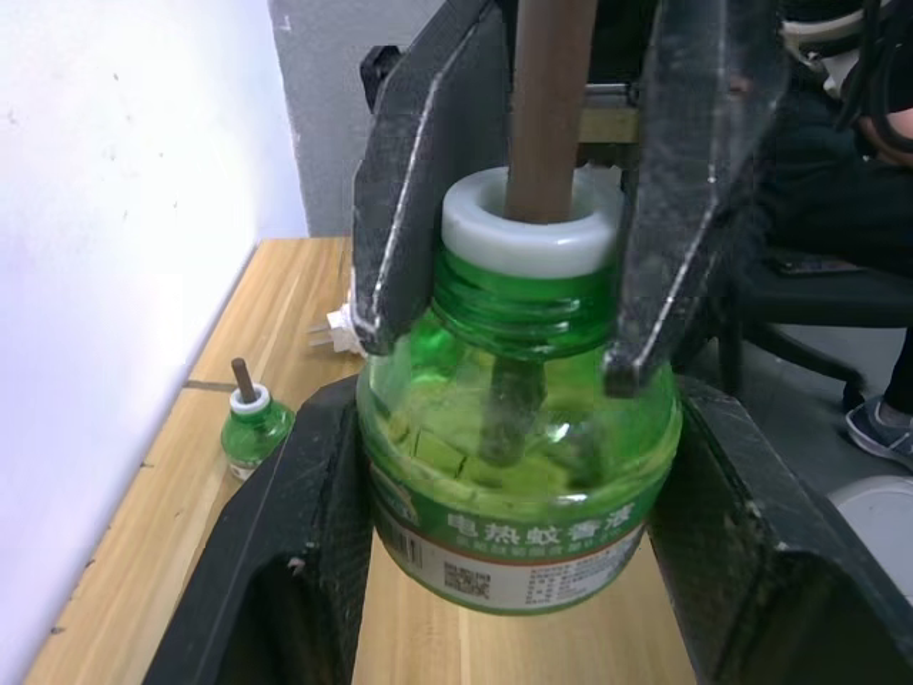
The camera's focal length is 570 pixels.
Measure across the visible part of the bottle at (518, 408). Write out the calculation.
Physical size ~ 5.7 cm
Edge pixels: (483, 172), (549, 609)
Size in pixels = sqrt((549 - 483)**2 + (609 - 172)**2) = 442 px
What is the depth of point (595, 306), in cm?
6.2
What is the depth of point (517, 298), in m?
0.059
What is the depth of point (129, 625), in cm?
25.6
